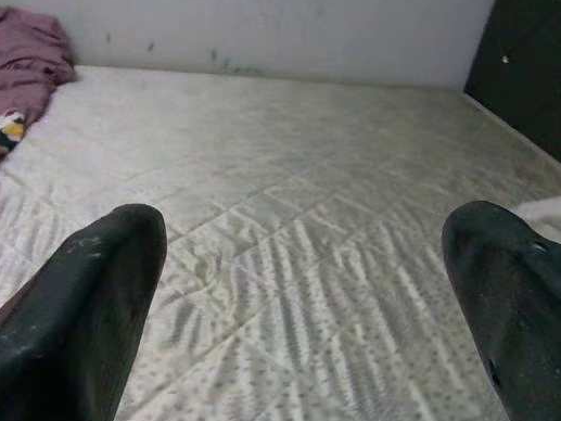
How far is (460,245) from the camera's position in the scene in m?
0.094

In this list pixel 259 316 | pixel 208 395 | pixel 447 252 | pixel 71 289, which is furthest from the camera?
pixel 259 316

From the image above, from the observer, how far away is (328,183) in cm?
86.9

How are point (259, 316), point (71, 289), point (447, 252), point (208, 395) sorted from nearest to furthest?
1. point (71, 289)
2. point (447, 252)
3. point (208, 395)
4. point (259, 316)

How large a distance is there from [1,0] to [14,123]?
49.7cm

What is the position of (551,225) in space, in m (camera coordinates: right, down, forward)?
(0.456, 0.025, 0.741)

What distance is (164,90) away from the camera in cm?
116.1

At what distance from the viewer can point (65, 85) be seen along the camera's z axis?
110.7cm

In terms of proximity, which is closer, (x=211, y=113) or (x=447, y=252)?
(x=447, y=252)

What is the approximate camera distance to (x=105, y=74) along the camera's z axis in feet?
3.947

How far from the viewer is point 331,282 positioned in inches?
25.28

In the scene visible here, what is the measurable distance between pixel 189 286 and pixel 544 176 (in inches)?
33.92

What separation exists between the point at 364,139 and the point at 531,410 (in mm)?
1015

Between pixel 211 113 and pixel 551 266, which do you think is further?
pixel 211 113

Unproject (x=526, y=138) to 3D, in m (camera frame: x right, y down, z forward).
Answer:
(0.659, -0.193, 1.173)

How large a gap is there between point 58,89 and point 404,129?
880 mm

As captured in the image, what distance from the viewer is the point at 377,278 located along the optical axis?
2.170ft

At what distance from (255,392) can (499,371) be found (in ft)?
1.460

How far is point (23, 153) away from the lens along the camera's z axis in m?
0.827

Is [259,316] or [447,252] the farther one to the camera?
[259,316]

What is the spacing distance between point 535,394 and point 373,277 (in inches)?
23.81

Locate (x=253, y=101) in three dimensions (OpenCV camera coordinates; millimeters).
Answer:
(-73, -291, 1171)

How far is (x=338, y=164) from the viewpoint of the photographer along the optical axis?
0.937 metres
